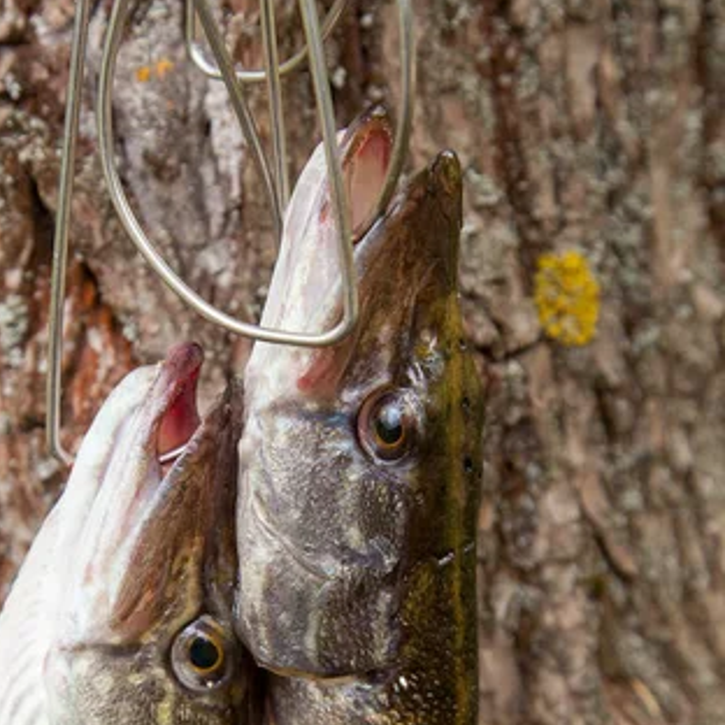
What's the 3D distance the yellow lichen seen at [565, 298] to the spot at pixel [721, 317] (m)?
0.050
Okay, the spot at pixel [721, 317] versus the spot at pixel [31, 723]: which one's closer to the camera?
spot at pixel [31, 723]
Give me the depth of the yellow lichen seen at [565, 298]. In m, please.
0.457
